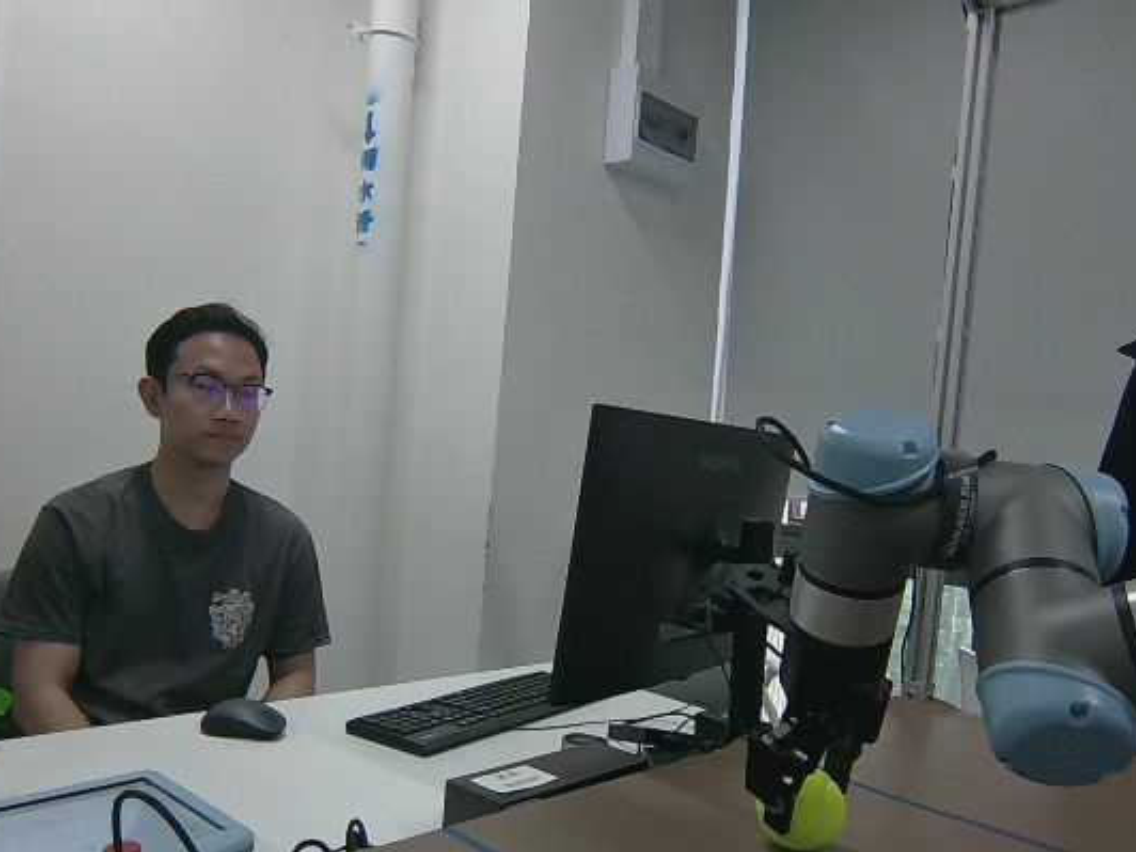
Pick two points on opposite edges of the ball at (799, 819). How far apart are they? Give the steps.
True span: about 6.8 cm
Opposite edges: (768, 837), (844, 796)
Apparent span = sqrt((844 - 768)^2 + (837 - 796)^2) = 86 px
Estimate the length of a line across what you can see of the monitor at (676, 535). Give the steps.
True span: about 31.2 cm
Opposite edges: (653, 686), (694, 420)
Apparent span = sqrt((694 - 653)^2 + (686 - 420)^2) = 269 px
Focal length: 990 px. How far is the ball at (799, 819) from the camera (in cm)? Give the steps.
Distance = focal length * true span / apparent span = 990 * 6.8 / 86 = 78.3 cm
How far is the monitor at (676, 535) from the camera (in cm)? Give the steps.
Distance = focal length * true span / apparent span = 990 * 31.2 / 269 = 114.8 cm
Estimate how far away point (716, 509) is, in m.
1.209
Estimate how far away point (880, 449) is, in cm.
59.9
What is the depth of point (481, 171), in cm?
232.8
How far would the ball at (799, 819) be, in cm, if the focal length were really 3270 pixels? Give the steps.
Distance = focal length * true span / apparent span = 3270 * 6.8 / 86 = 258.6 cm
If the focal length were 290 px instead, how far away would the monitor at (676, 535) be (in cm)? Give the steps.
Distance = focal length * true span / apparent span = 290 * 31.2 / 269 = 33.6 cm
